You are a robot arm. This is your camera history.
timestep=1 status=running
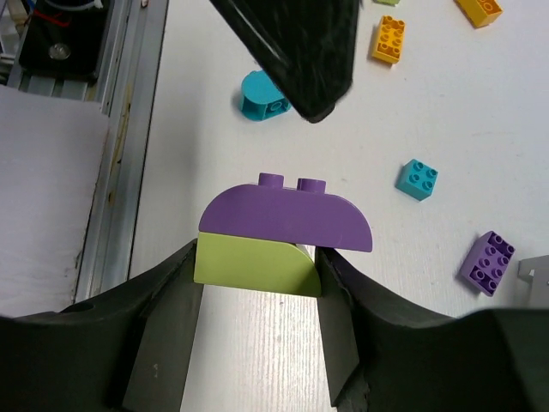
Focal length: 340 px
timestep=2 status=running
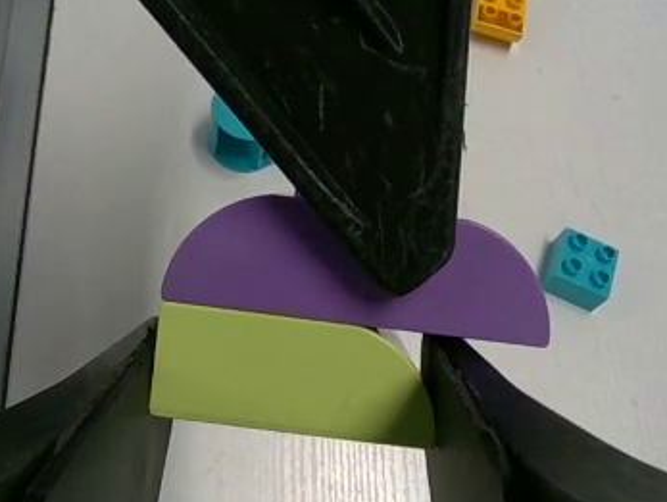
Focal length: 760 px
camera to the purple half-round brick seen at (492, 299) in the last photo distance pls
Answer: The purple half-round brick seen at (492, 299) in the last photo sits about 12.1 cm away.
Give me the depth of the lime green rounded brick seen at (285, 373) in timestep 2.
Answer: Depth: 12.1 cm.
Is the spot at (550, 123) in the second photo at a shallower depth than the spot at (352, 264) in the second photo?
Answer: no
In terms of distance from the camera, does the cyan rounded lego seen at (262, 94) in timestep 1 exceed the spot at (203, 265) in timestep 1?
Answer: yes
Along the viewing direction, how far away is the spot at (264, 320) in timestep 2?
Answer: Around 12.0 cm.
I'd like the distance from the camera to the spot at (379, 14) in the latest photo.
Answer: It's 10.9 cm away.
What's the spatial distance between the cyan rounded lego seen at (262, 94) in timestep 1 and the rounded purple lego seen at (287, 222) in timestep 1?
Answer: approx 25.1 cm
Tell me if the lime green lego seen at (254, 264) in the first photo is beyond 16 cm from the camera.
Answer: no
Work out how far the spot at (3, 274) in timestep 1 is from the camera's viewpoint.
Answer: The depth is 27.0 cm.
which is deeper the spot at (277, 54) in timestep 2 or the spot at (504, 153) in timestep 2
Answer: The spot at (504, 153) in timestep 2 lies farther out.
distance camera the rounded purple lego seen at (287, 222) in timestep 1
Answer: 11.9 cm.
